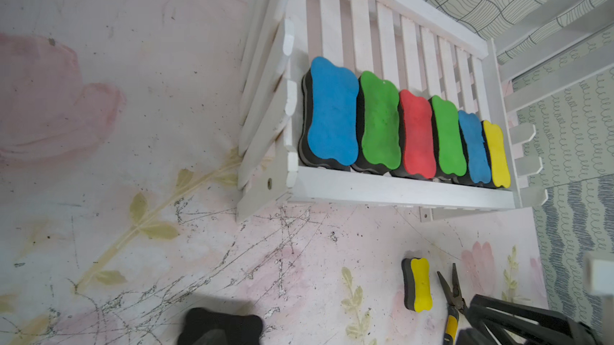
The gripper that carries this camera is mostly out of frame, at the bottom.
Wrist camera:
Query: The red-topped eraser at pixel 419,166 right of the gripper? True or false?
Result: True.
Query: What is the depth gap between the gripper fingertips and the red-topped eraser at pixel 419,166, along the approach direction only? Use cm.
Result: Approximately 12.8cm.
